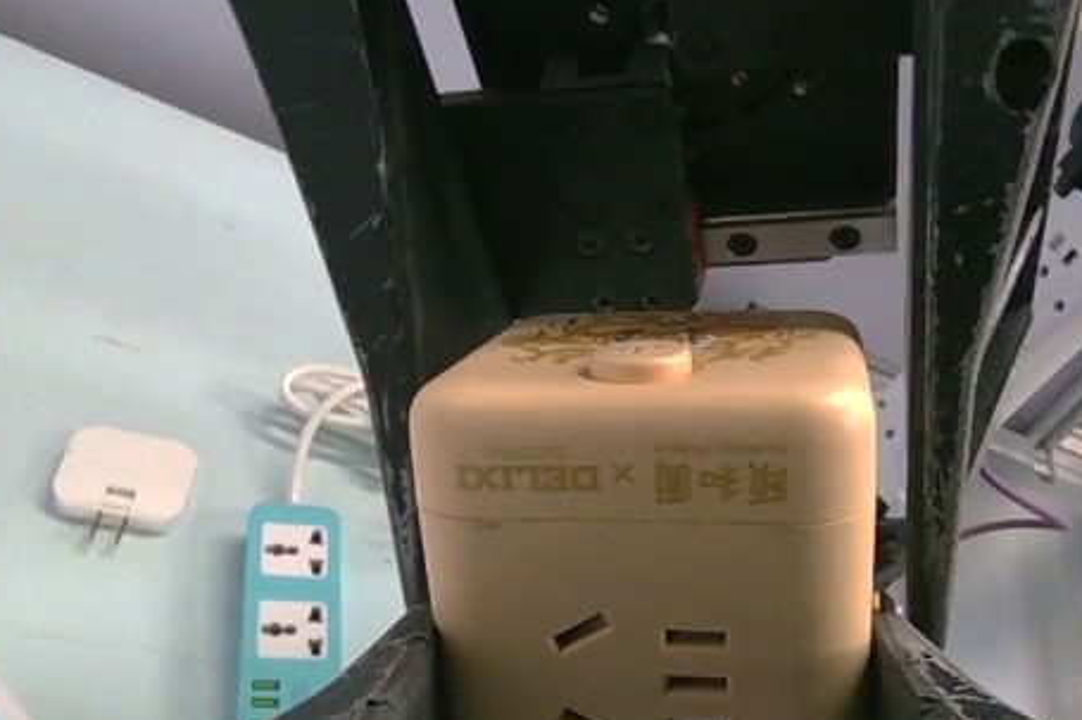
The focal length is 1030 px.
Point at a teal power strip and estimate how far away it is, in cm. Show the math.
Position in the image: (291, 614)
Opposite edges: (244, 616), (341, 622)
Span in the image = √((341 − 244)² + (622 − 616)²) = 97 px
True span ≈ 4.8 cm
Depth = focal length × true span ÷ span in the image = 1030 × 4.8 ÷ 97 = 51.0 cm
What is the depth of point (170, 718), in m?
0.505
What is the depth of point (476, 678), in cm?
12.7
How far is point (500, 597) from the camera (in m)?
0.128
